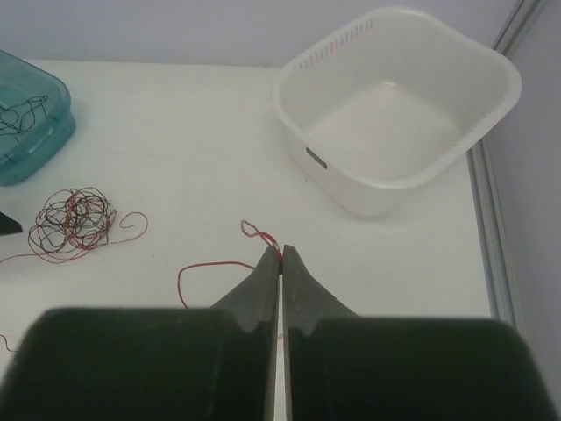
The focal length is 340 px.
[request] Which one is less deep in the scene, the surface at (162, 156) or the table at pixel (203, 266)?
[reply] table at pixel (203, 266)
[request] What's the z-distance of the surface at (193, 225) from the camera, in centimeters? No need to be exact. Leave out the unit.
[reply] 60
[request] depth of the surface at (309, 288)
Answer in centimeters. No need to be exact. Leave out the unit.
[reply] 9
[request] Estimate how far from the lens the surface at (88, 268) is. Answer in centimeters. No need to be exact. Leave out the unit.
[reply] 57
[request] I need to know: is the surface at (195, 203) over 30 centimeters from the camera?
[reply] Yes.
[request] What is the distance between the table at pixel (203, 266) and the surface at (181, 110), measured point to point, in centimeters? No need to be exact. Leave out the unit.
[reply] 36
